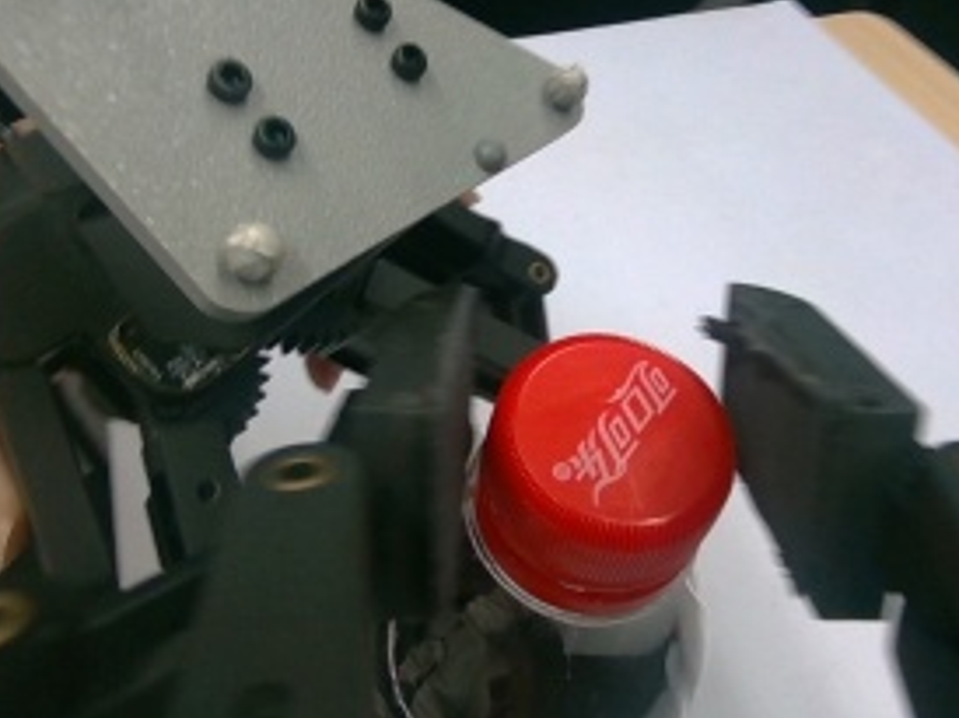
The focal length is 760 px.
(1) How broad is the red cap (m)?
Solution: 0.026m.
